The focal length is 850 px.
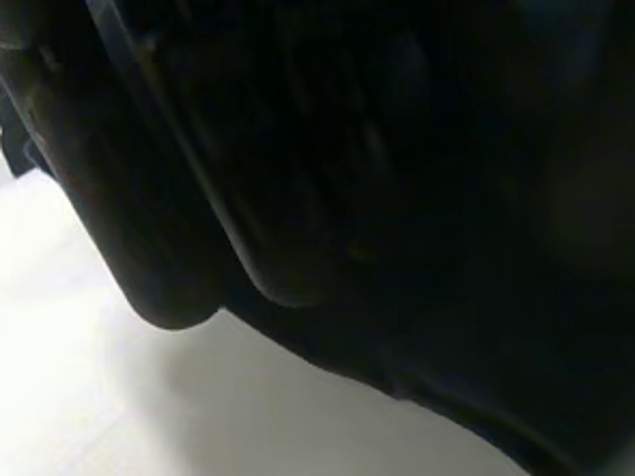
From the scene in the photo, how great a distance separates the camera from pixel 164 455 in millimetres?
159

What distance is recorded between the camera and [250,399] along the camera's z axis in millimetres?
159

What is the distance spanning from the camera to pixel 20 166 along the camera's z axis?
339 millimetres

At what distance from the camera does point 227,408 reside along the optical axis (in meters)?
0.160

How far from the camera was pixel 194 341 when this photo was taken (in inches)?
7.25

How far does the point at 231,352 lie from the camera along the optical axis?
174mm

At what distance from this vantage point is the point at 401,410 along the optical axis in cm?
13.6

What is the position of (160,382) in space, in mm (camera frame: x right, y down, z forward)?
(-33, 30, 179)

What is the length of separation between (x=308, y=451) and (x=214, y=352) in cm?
4.4

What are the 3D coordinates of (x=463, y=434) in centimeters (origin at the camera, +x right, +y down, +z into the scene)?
(2.2, 3.0, 12.6)

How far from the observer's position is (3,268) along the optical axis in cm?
27.9

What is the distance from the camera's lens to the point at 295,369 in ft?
0.517

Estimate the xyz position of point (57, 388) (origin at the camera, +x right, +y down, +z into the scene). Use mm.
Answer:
(-60, 35, 200)
